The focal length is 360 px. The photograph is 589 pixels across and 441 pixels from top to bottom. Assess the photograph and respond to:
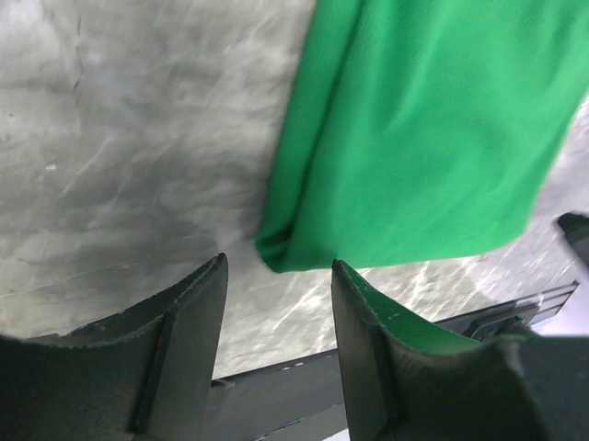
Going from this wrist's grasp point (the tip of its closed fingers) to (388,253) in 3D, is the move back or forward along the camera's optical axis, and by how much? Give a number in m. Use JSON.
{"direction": "forward", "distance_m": 0.040}

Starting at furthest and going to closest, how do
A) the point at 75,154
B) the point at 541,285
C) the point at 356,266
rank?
the point at 541,285 > the point at 356,266 > the point at 75,154

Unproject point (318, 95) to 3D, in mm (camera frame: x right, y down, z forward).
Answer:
(9, -47, 132)

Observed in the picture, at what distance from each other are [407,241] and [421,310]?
0.459 feet

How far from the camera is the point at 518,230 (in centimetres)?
24.6

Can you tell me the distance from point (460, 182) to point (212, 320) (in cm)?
14.5

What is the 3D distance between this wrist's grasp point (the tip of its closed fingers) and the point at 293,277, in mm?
40

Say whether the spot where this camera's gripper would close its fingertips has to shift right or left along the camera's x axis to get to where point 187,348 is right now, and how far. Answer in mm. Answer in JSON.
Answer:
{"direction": "left", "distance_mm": 23}

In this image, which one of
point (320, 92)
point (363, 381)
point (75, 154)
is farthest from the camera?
point (320, 92)

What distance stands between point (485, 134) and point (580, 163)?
0.225m

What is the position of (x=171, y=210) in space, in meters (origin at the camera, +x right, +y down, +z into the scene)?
(-0.044, -0.004, 0.130)

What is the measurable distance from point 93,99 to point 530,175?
23.7cm

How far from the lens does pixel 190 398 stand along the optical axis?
0.100 metres

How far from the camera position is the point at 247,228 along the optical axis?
0.154 metres

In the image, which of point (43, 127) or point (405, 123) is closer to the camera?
point (43, 127)

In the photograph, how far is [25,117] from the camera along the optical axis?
9.3 centimetres

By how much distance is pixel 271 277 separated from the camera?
179 mm

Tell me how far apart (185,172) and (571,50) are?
20.1 cm

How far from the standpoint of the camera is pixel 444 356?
42mm

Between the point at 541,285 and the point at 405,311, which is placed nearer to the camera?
the point at 405,311

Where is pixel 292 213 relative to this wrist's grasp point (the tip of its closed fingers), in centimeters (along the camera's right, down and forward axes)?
(0.5, -2.2, 0.4)

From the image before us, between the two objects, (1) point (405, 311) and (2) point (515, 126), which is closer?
(1) point (405, 311)

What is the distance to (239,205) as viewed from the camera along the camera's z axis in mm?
145

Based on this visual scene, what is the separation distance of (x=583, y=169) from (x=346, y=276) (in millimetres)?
349

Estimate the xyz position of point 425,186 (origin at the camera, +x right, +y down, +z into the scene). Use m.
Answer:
(0.066, -0.018, 0.179)

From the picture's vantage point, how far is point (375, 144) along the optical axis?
0.151 m

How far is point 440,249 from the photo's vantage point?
212 millimetres
